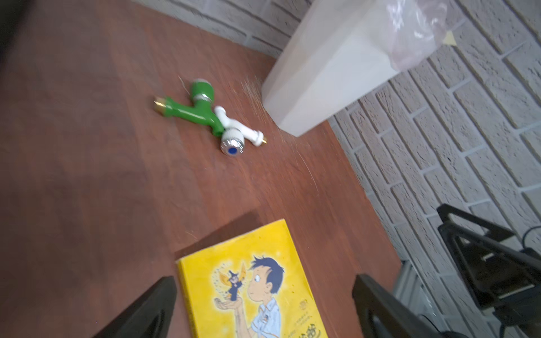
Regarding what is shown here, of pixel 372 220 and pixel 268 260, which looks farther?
pixel 372 220

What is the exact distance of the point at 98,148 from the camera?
0.720 ft

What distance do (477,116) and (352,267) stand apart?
17.73 inches

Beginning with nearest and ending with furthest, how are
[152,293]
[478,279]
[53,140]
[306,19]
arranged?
1. [152,293]
2. [53,140]
3. [478,279]
4. [306,19]

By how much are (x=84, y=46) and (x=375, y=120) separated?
67.8 cm

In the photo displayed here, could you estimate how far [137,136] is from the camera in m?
0.250

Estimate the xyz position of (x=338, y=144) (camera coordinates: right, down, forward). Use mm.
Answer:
(237, -83, 630)

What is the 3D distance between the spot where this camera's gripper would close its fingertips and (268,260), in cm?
18.5

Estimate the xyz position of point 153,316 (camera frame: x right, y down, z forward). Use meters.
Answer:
(-0.046, 0.054, 0.076)

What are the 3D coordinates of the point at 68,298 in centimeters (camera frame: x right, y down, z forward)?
(-17.2, 10.2, 16.2)

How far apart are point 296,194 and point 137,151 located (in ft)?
0.927

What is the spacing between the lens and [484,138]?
446 millimetres

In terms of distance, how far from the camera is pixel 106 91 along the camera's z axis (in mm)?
249

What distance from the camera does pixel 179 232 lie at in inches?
9.22

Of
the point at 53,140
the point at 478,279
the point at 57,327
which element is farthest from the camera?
the point at 478,279

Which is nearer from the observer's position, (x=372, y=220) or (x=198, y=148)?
(x=198, y=148)

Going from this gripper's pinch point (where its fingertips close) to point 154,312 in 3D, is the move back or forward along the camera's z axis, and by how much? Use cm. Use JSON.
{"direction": "back", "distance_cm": 1.9}

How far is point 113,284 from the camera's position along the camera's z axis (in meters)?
0.182

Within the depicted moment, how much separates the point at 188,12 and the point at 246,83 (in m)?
0.186

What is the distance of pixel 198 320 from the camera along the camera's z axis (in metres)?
0.199

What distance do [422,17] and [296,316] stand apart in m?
0.425

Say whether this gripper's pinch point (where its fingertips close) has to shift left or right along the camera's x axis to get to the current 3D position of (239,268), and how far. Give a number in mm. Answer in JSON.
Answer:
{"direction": "left", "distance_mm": 35}

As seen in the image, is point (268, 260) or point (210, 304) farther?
point (268, 260)

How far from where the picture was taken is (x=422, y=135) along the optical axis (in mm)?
523

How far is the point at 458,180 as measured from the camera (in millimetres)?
487

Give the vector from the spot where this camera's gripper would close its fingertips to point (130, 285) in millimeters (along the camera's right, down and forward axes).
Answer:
(-137, 56, 94)

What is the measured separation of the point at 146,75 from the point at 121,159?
0.141 m
